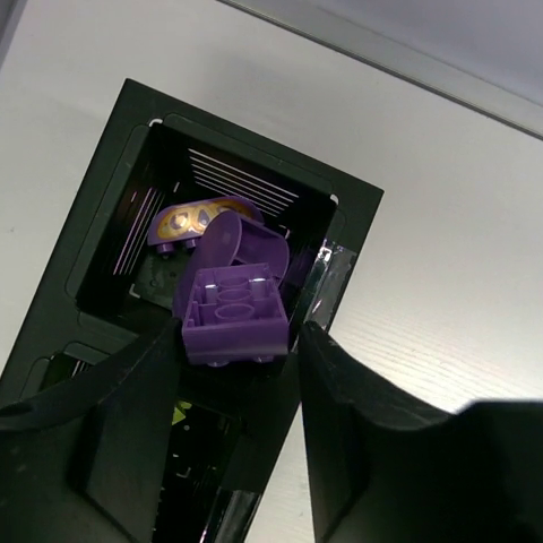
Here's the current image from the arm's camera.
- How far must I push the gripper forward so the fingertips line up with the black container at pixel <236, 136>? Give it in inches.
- 2.5 inches more.
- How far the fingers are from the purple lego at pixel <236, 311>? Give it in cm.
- Roughly 1.0 centimeters.
